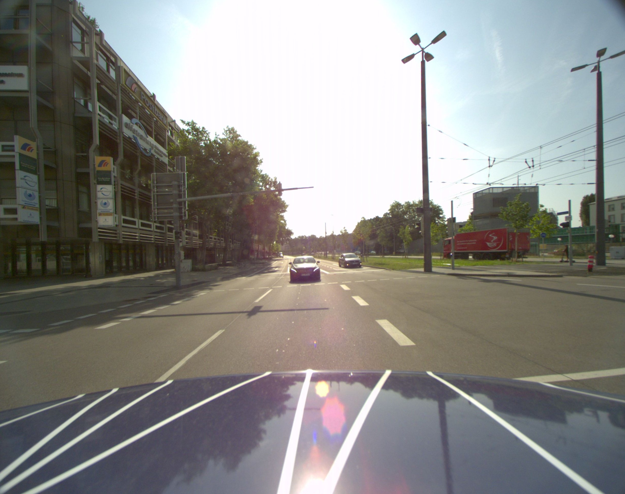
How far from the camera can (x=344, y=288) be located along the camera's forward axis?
35.5ft

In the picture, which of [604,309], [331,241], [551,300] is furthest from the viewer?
[331,241]

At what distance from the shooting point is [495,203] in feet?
150

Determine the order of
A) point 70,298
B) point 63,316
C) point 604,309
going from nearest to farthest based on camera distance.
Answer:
1. point 604,309
2. point 63,316
3. point 70,298

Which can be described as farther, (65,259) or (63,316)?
(65,259)

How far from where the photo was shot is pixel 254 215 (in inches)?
1371

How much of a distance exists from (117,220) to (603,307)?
27236mm

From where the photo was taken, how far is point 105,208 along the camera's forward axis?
16.8 metres

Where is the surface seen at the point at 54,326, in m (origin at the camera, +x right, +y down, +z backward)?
(-7.23, 2.23, -6.39)

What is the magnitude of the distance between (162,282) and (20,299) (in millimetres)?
6390

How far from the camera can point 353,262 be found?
22.4 m

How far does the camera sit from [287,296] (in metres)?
9.39

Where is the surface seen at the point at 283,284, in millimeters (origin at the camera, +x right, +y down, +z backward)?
(-1672, 2161, -13254)

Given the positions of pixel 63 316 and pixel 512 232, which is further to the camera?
pixel 512 232

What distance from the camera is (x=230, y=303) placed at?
845 centimetres

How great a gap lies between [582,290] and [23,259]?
129 feet

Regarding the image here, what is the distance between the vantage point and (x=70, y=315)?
7.73m

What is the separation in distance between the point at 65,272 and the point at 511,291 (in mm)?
34776

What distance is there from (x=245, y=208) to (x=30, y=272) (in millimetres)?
20877

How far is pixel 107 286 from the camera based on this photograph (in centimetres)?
1415

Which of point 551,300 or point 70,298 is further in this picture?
point 70,298

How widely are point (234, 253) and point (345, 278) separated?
183 feet

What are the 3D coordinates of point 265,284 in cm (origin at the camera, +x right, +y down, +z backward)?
(-281, 223, -1373)
